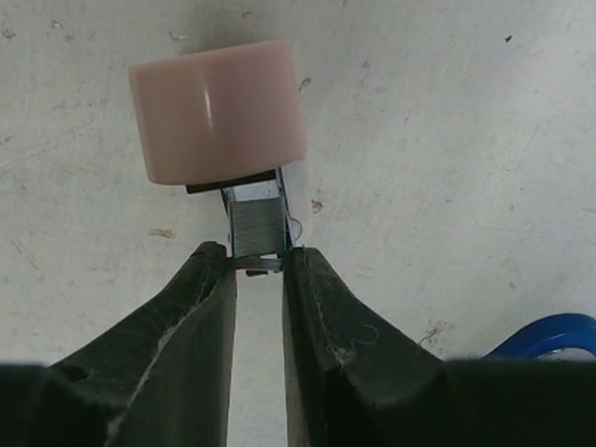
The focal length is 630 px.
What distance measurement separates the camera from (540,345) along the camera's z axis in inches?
8.63

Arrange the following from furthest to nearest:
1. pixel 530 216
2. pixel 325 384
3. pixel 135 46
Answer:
pixel 530 216
pixel 135 46
pixel 325 384

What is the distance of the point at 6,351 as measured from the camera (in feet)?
0.662

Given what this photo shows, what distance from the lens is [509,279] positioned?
207mm

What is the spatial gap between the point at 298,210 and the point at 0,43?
0.087 m

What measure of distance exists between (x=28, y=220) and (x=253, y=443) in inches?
5.34

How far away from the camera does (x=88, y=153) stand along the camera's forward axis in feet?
0.511

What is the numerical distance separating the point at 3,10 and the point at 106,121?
0.113ft

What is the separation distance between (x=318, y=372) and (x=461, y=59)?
10.2 centimetres

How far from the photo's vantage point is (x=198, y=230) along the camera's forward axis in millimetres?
177

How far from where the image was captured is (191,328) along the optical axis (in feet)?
0.292

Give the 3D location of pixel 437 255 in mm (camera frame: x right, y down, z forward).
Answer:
(43, 9, 195)

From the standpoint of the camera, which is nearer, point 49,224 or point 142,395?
point 142,395

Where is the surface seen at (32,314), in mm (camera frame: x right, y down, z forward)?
(-82, 28, 192)

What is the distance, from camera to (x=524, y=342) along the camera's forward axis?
0.730 ft

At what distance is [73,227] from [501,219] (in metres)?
0.124

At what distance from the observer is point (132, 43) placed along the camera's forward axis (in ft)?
0.453

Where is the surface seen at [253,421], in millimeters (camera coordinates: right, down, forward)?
(-17, 76, 246)

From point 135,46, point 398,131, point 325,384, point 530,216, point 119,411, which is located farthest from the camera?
point 530,216

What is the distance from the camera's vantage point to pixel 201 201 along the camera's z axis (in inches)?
6.72

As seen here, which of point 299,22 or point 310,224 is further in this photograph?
point 310,224
